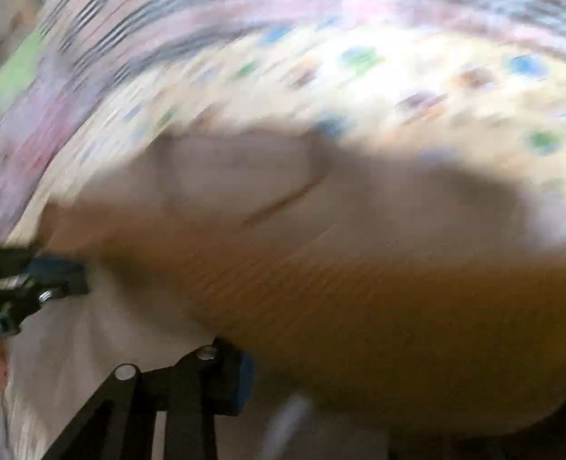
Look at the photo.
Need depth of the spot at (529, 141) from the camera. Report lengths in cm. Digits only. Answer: 11.0
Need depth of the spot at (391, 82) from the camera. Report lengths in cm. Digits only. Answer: 16.8
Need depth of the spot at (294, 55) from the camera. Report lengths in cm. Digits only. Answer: 20.4
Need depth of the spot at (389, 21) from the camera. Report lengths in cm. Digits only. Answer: 18.7
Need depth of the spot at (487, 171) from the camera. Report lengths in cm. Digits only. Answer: 11.8
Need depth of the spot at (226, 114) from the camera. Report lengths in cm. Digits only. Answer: 20.7
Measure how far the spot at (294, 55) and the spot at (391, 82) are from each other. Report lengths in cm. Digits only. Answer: 8.8
